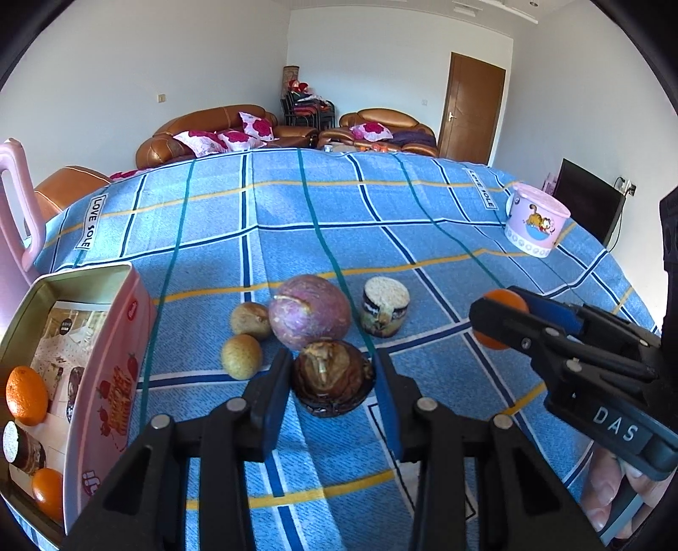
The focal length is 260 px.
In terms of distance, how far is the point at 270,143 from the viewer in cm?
241.9

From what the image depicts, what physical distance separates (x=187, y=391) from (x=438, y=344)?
172 millimetres

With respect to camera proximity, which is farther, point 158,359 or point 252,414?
point 158,359

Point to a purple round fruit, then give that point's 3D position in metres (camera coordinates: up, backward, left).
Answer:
[309,312], at (-0.012, -0.136, 0.011)

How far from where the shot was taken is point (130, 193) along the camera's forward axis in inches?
10.22

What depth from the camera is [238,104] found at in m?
2.565

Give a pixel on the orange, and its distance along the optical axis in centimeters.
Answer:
(506, 299), 11.9 centimeters

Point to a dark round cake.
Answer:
(21,445)

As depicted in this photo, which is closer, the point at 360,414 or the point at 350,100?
the point at 360,414

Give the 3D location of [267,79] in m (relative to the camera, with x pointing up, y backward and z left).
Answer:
(3.112, -2.818, 0.956)

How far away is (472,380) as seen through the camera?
151 mm

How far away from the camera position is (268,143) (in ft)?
7.818

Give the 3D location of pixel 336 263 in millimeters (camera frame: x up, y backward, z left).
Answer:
(24, -230, -4)

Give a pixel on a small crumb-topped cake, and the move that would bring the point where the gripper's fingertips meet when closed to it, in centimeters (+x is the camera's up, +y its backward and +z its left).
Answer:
(386, 312), offset (2.0, -3.3, -3.5)

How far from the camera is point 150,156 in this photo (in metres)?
1.572

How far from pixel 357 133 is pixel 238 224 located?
326.9cm

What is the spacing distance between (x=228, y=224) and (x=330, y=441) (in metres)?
0.237

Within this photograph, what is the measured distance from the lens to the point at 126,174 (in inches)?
41.06

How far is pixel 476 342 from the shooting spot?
0.570 feet

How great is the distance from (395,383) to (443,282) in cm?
16.2

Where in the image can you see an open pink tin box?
(108, 352)

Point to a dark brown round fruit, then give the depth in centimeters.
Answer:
(331, 379), 10.1 centimeters

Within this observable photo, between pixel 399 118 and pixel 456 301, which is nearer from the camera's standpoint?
pixel 456 301
